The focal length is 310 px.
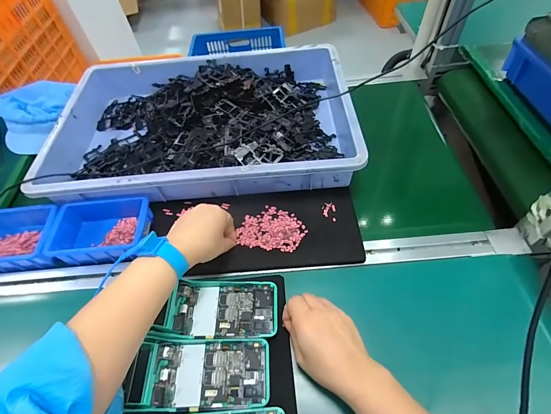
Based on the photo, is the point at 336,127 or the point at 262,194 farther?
the point at 336,127

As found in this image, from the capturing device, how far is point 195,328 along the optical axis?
40.6 cm

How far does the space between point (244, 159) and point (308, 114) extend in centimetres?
19.0

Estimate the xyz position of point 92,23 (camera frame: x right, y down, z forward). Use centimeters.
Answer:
(-95.4, -95.7, 159.3)

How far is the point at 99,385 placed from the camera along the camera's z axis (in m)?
0.257

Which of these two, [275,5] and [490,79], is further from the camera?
[275,5]

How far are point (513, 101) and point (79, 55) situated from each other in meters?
1.600

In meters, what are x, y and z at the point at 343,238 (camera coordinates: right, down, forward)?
(0.107, 0.049, 0.481)

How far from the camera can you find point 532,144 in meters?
0.543

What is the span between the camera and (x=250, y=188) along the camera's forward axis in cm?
52.1

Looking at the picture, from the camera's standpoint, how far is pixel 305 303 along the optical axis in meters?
0.382

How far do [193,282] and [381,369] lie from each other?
258 millimetres

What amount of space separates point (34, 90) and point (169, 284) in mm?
682

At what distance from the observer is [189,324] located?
41.7cm

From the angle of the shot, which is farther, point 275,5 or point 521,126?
point 275,5

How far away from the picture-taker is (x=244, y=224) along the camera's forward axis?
50.8cm

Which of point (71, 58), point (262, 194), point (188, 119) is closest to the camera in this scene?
point (262, 194)

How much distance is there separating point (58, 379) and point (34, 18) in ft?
4.598

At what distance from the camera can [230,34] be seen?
152.9cm

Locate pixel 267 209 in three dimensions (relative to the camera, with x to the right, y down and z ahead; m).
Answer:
(-0.014, 0.004, 0.523)

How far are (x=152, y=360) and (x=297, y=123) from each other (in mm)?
465

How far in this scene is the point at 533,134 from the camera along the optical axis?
547 mm

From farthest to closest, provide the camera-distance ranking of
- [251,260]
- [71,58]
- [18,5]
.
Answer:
1. [71,58]
2. [18,5]
3. [251,260]
